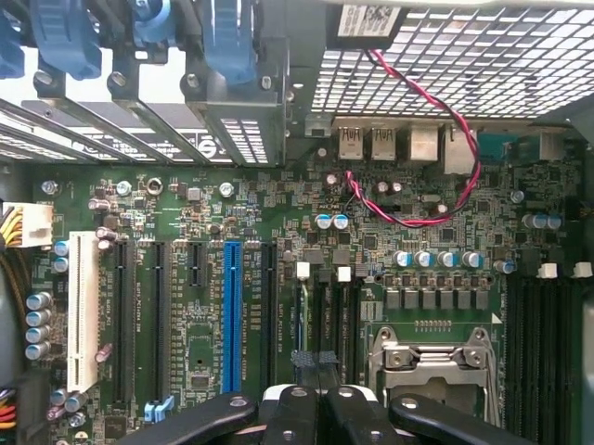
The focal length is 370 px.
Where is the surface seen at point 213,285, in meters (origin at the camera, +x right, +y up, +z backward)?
(-0.048, -0.034, -0.212)

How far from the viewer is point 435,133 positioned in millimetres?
187

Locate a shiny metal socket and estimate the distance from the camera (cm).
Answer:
(432,356), 21.1 cm

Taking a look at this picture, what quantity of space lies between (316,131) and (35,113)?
119mm

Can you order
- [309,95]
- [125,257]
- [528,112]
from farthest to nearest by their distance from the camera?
[125,257], [528,112], [309,95]

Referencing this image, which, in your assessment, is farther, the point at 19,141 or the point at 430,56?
the point at 19,141

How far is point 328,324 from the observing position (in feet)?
0.692

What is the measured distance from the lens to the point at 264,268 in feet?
0.677

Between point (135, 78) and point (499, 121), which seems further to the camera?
point (499, 121)

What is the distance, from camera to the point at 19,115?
0.121m

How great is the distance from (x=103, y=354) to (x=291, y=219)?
0.420ft

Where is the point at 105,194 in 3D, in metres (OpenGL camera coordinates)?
(-0.111, 0.019, -0.210)

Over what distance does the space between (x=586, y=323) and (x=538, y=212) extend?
0.073 meters

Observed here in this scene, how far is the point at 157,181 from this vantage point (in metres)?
0.210

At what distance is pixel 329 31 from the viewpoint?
3.12 inches

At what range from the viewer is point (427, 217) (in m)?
0.216

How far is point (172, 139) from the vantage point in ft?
0.506

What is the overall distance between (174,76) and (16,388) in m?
0.187
